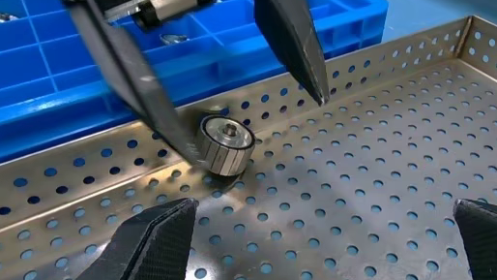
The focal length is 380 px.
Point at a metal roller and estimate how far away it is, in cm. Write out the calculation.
Pixel: (224, 140)
Opposite edges: (198, 138), (251, 155)
Span in pixels = √((251 - 198)² + (155 - 138)²) = 56 px
True span ≈ 3.3 cm
Distance from the camera = focal length × true span / span in pixels = 380 × 3.3 / 56 = 22.4 cm
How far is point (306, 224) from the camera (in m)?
0.215
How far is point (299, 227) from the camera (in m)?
0.215
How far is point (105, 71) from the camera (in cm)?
13.1
